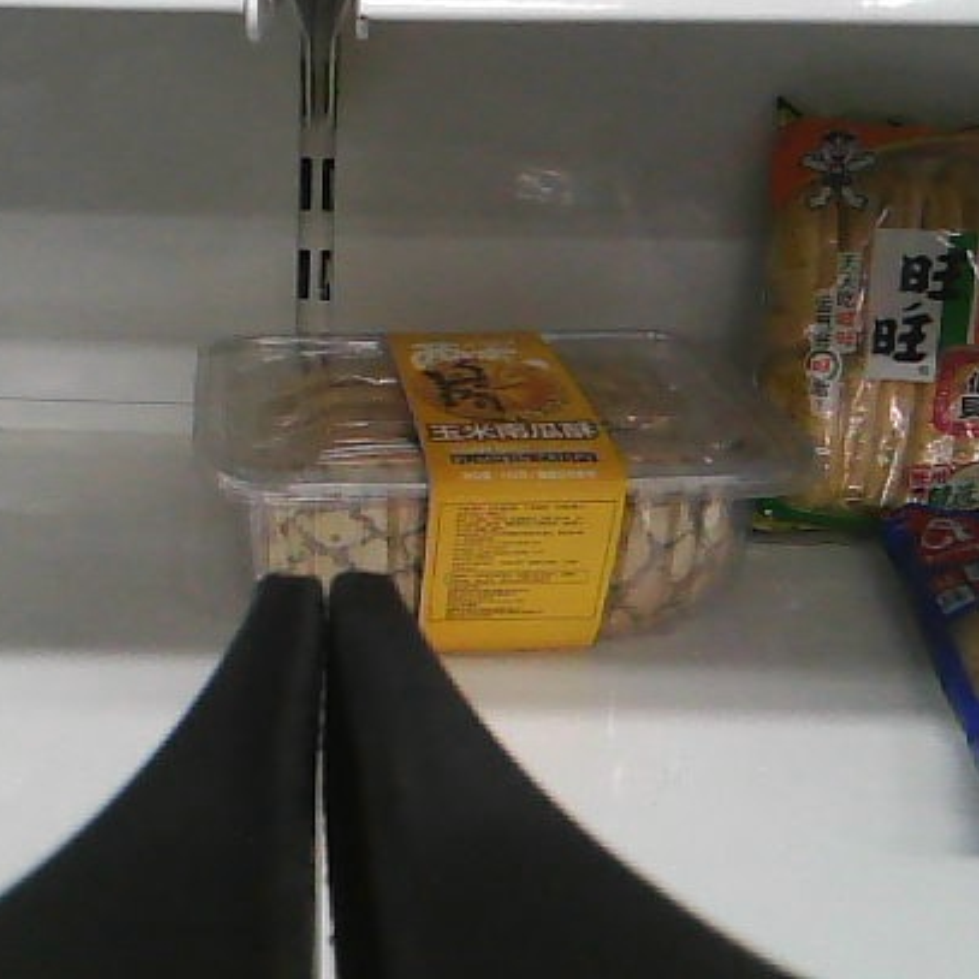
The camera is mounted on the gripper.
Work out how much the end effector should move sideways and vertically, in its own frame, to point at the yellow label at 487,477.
Right 6.0 centimeters and down 12.2 centimeters

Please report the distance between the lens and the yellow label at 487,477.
43.3 centimeters

